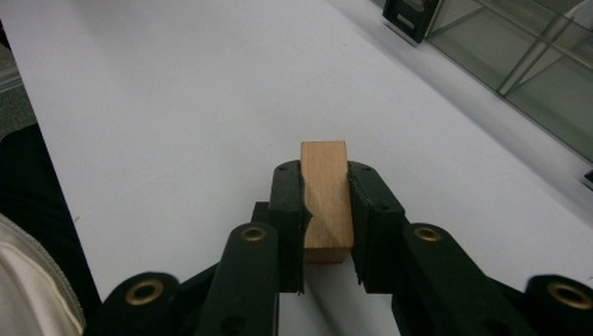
### Please determine how far apart the small wooden block at <325, 203> and the spot at pixel <483, 147> are. Measure in centimetres. Return JSON.
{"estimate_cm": 8.9}

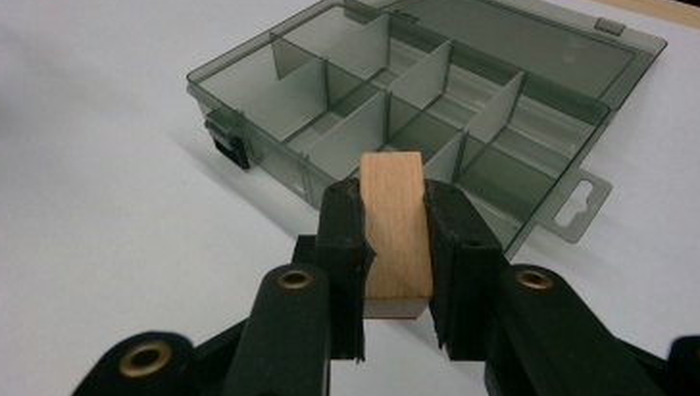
### Please determine how far apart the spot at pixel <75, 239> and the small wooden block at <393, 225> are. Measure in centimetres. Return JSON.
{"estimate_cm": 20.5}

